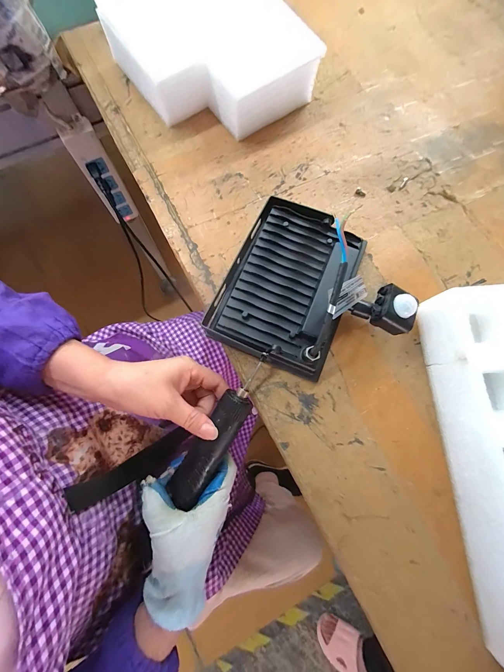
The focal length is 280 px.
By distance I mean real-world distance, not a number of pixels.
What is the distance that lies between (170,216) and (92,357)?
0.193m

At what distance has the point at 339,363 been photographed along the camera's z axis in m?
0.307

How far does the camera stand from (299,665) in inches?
35.31

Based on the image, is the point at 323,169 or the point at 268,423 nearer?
the point at 268,423

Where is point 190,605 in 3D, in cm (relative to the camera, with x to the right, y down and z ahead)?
(-5.7, 25.0, 25.9)

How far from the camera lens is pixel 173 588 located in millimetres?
254

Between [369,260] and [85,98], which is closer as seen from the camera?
[369,260]

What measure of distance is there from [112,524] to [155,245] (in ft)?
3.007

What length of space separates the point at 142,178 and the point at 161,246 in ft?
2.312

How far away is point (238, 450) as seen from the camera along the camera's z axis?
55.9cm

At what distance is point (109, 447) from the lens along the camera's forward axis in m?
0.319

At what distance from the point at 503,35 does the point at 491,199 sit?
12.59 inches

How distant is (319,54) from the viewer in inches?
13.23

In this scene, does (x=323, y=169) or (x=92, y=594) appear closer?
(x=92, y=594)

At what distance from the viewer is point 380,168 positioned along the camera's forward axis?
0.372m

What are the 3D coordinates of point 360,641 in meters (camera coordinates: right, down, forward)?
(0.325, 0.915, 0.836)

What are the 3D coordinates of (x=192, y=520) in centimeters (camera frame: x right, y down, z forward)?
(-5.8, 17.7, 26.8)

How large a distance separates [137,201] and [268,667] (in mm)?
1534

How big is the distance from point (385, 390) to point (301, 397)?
0.092 meters

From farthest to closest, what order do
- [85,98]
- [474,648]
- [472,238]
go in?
[85,98] > [472,238] > [474,648]

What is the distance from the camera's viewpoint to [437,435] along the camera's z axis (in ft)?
0.961

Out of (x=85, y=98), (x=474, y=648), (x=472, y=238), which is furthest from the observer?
(x=85, y=98)

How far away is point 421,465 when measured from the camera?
282 millimetres
